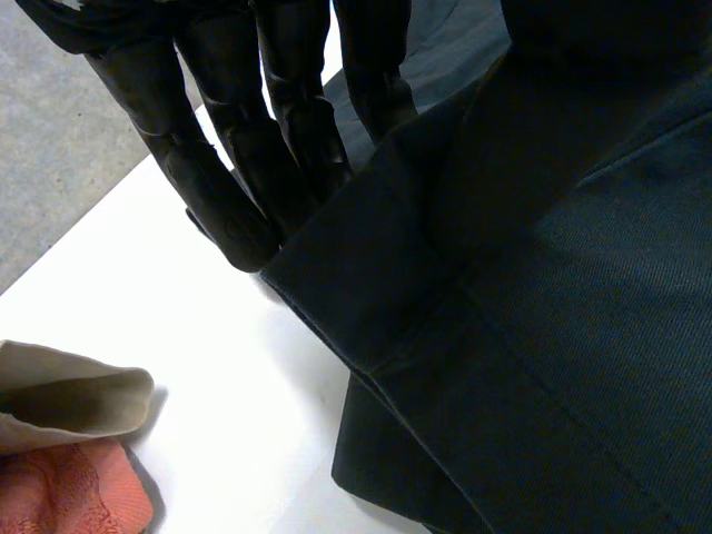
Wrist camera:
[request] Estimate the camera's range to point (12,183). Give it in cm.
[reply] 51.5
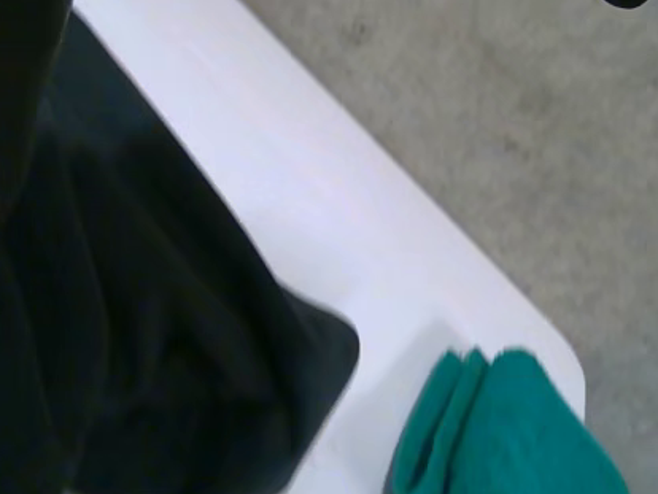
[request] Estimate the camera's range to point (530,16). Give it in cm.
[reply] 59.2
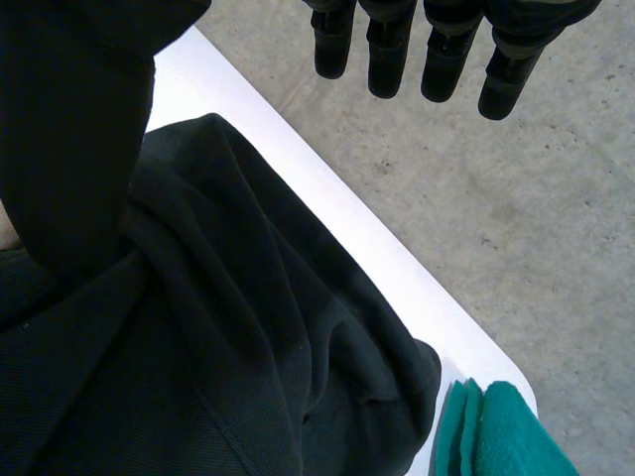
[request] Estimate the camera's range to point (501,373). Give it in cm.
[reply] 60.9
